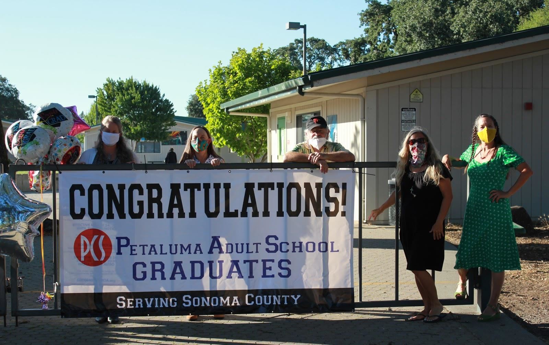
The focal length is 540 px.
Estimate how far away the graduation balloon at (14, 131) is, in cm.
552.7
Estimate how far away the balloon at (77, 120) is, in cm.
589.1
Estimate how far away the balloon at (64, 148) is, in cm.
521.1
